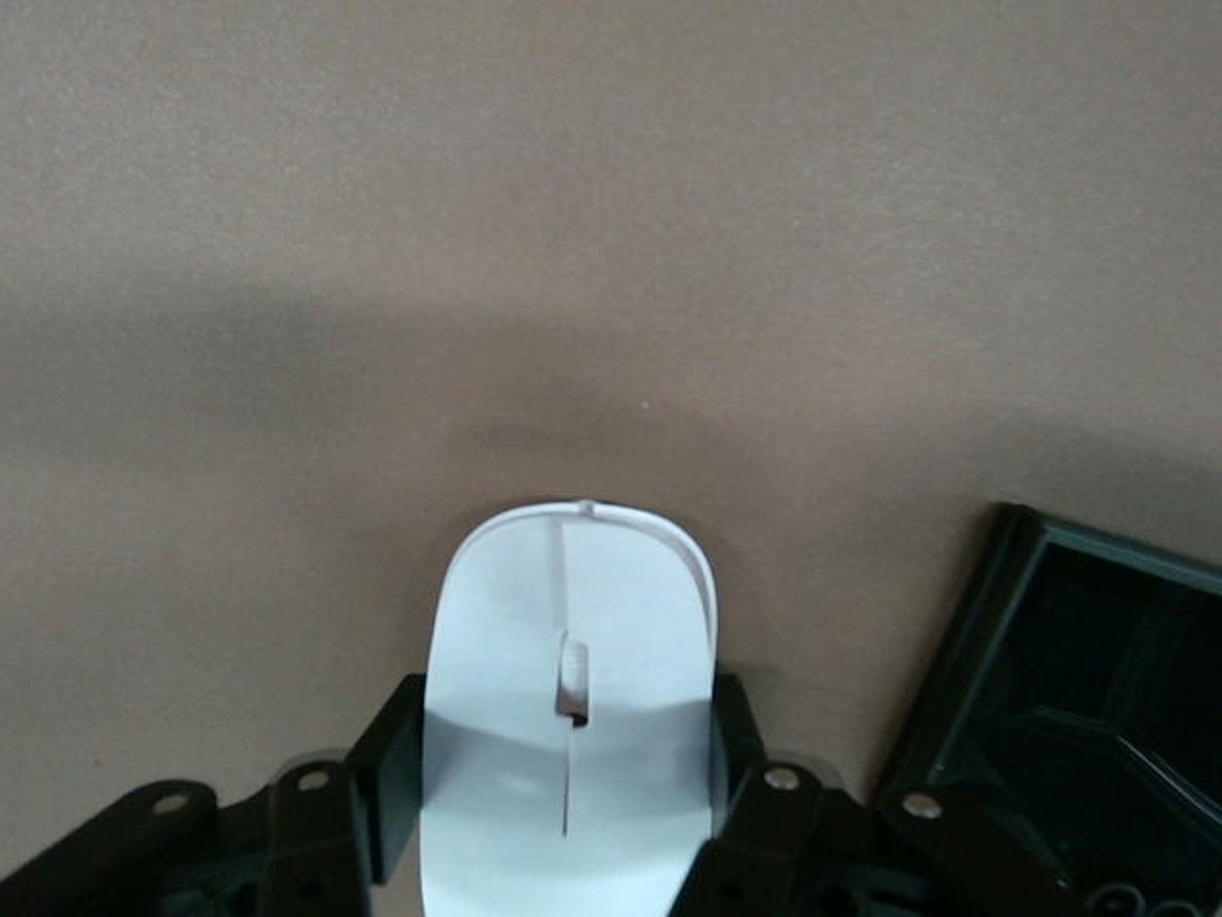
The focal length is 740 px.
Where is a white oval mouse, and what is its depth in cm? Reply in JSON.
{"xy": [575, 635], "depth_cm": 13.7}
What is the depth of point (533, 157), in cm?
13.2
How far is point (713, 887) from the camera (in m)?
0.086
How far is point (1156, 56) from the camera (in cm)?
12.8
